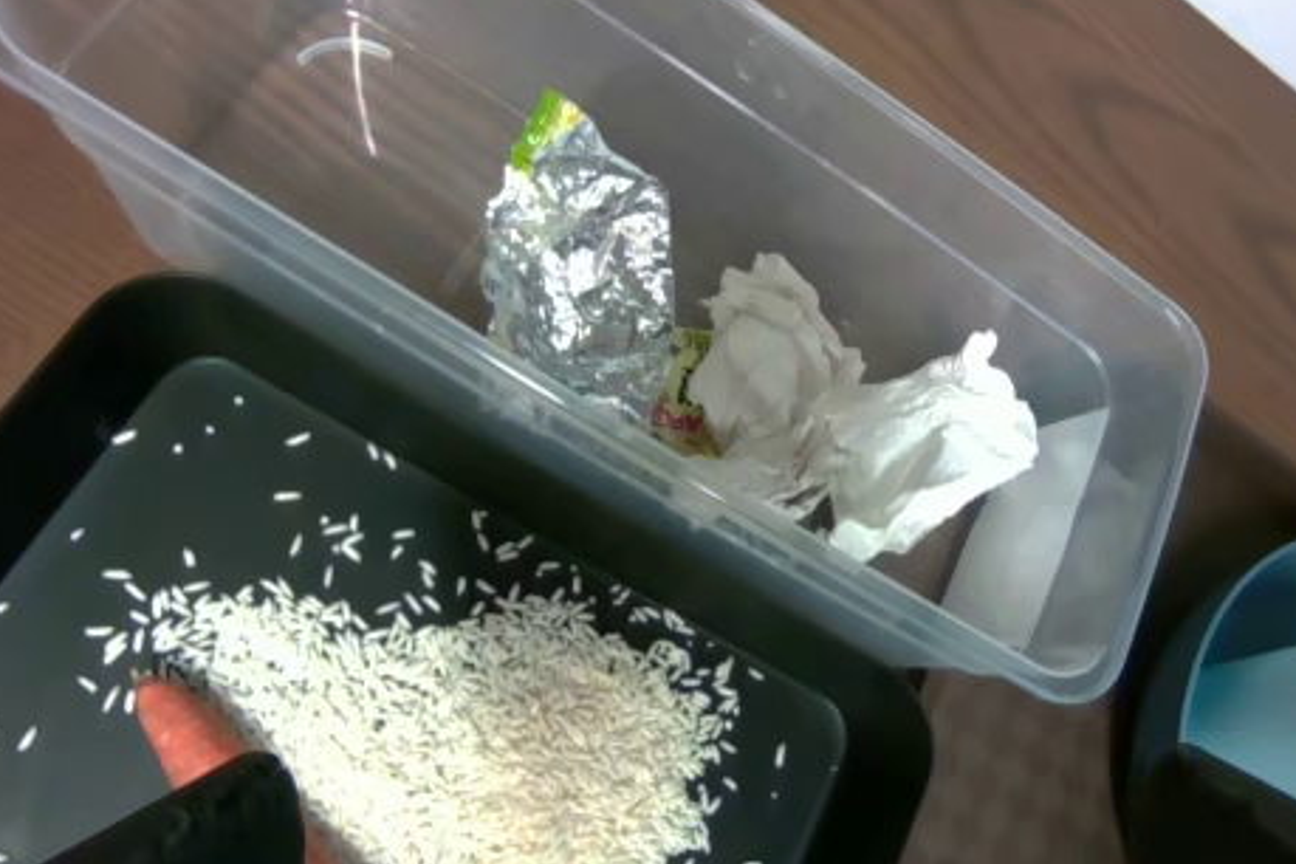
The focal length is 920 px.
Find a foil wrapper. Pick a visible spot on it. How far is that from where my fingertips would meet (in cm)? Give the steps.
Where the fingertips would meet: pixel (700, 798), depth: about 9.5 cm
Foil wrapper: pixel (580, 213), depth: about 28.5 cm
Ahead = object depth - fingertip depth = 28.5 - 9.5 = 19.0 cm
Right of the fingertips: about -3.9 cm
Down from the fingertips: about -11.5 cm
Total distance = sqrt(ahead^2 + right^2 + down^2) = sqrt(19.0^2 + (-3.9)^2 + (-11.5)^2) = 22.5 cm
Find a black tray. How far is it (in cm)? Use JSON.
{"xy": [184, 360], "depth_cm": 27.1}
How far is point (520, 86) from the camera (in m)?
0.32
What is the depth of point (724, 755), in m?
0.30
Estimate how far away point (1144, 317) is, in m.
0.28
